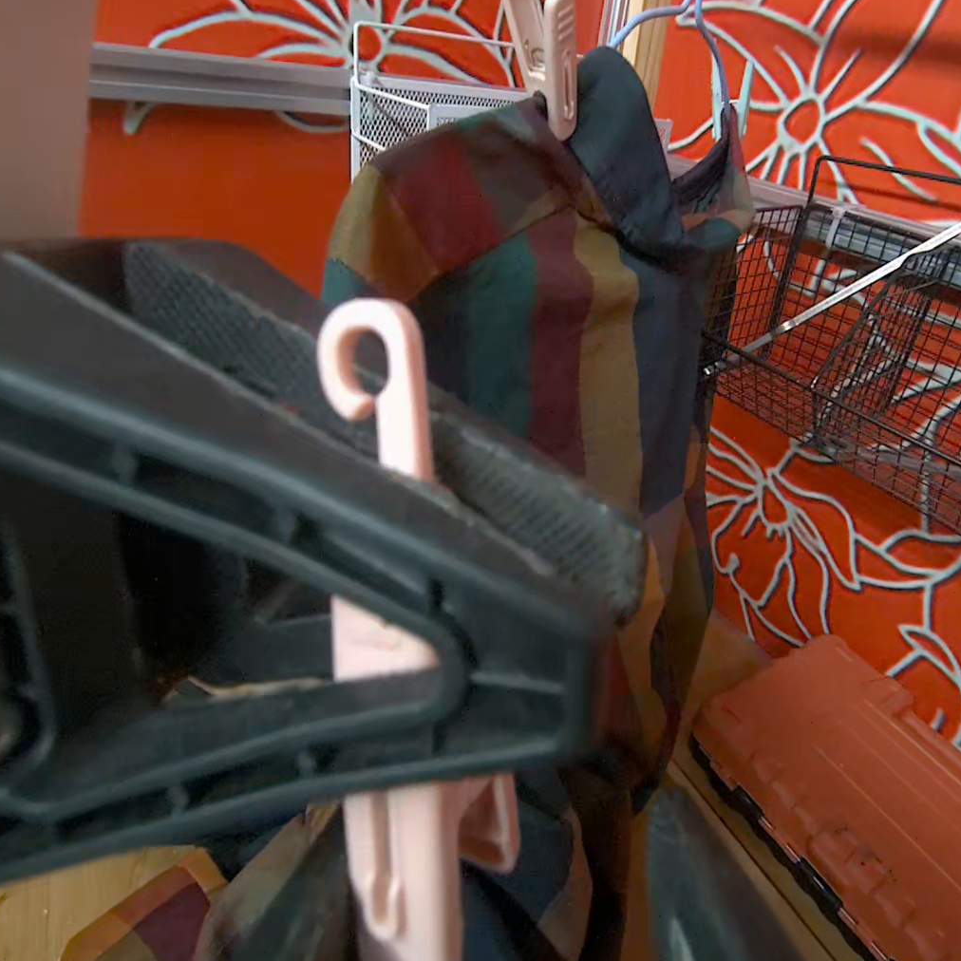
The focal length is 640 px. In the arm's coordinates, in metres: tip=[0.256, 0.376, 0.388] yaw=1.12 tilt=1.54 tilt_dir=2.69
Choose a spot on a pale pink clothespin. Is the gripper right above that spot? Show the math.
Pale pink clothespin: pixel (540, 33)
Spot straight below the gripper: (522, 824)
Offset right in the picture ~ -0.010 m (as if seen from straight overhead; perspective puts the point's pixel right of the landing spot)
Offset up in the picture ~ 0.239 m
Picture right, in the arm's axes = (cos(yaw), sin(yaw)) = (cos(1.12), sin(1.12)) = (0.436, 0.900)
Picture up, in the arm's axes = (-sin(yaw), cos(yaw)) = (-0.900, 0.436)
Move = offset right * picture right + offset up * picture up = -0.010 * (0.436, 0.900) + 0.239 * (-0.900, 0.436) = (-0.219, 0.095) m
Goal = tip + move = (0.256, 0.376) + (-0.219, 0.095) = (0.037, 0.471) m
Distance to move = sqrt((-0.219)**2 + 0.095**2) = 0.239 m
Lined up (within 0.02 m)? 0.239 >= 0.02, so no
